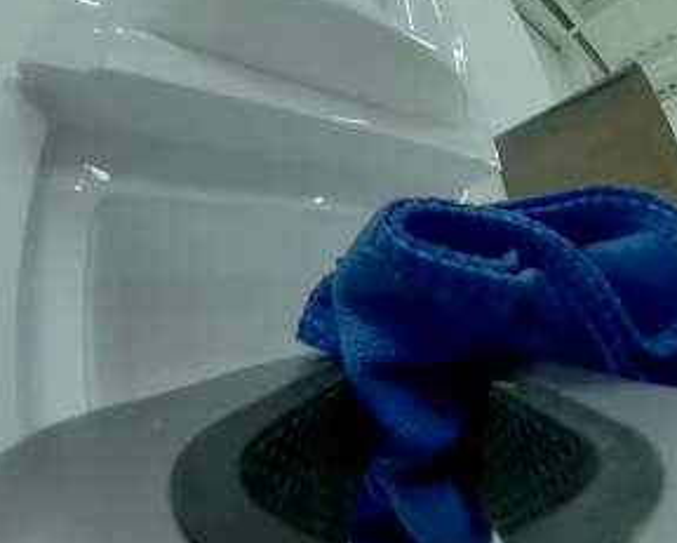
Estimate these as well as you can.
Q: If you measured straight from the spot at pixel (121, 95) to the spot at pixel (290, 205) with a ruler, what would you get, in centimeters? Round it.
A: 10 cm
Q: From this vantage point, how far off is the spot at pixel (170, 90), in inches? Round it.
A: 5 in
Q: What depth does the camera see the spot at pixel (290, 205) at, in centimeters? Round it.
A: 20 cm
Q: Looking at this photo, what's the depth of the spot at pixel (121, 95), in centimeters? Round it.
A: 12 cm
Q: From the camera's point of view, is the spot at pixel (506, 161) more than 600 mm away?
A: yes
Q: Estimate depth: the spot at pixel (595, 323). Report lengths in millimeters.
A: 82 mm
